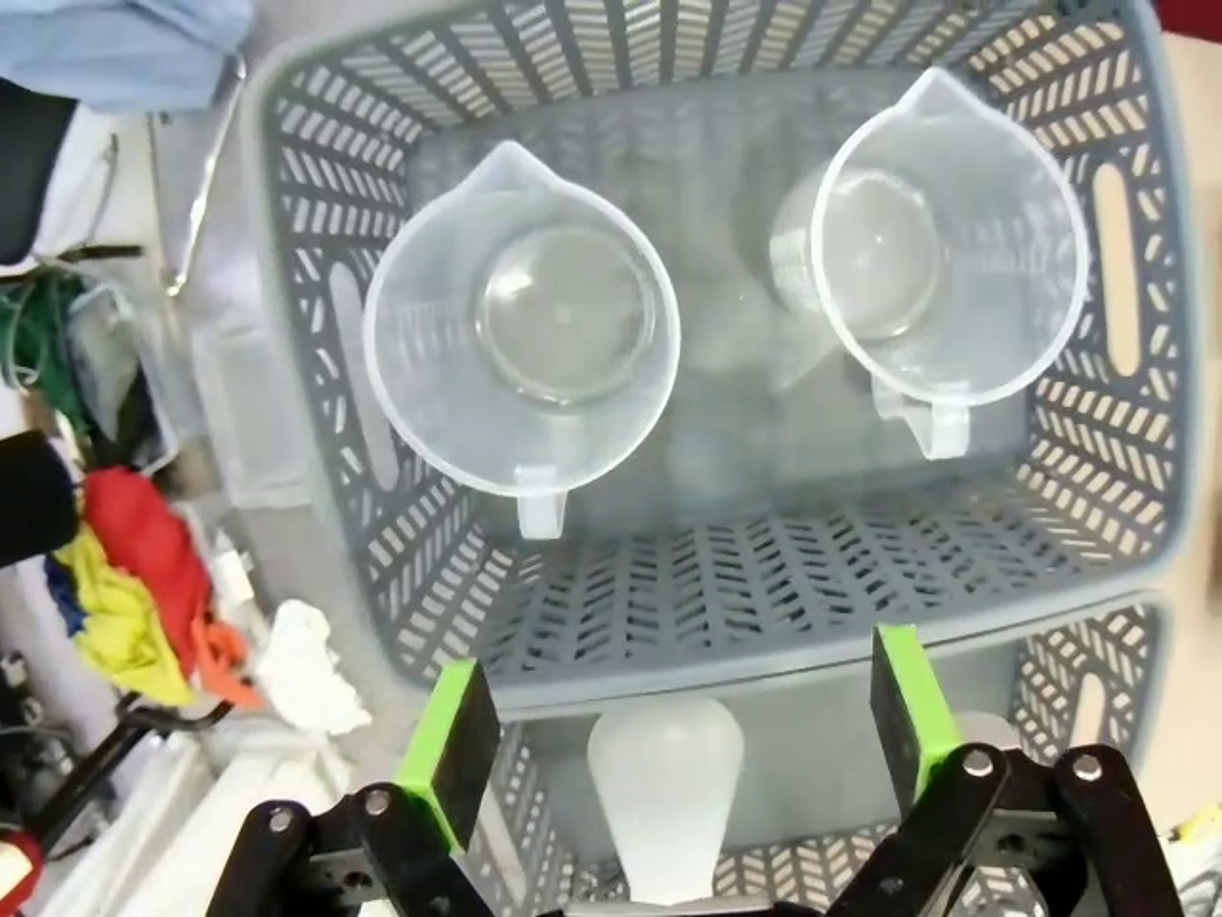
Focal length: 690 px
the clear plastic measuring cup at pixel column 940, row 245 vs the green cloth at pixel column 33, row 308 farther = green cloth
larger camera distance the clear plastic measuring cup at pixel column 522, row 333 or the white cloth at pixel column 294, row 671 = white cloth
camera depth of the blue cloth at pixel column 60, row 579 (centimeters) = 114.4
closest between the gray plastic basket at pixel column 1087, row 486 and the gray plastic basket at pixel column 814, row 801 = gray plastic basket at pixel column 1087, row 486
